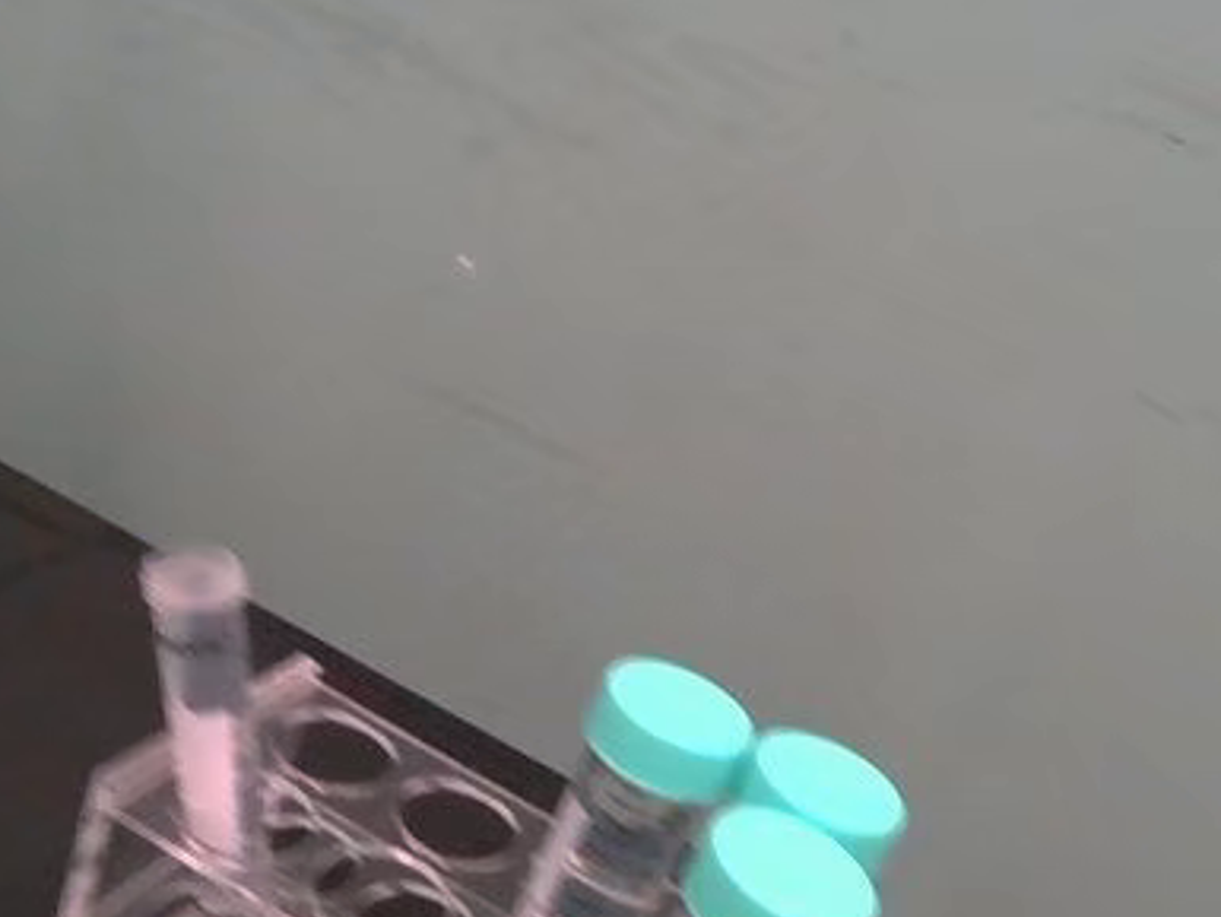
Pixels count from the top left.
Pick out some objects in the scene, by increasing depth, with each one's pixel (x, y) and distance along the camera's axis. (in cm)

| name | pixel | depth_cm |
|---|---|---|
| white capped plastic tube | [195, 598] | 23.9 |
| centrifuge tube with teal cap | [816, 778] | 25.6 |

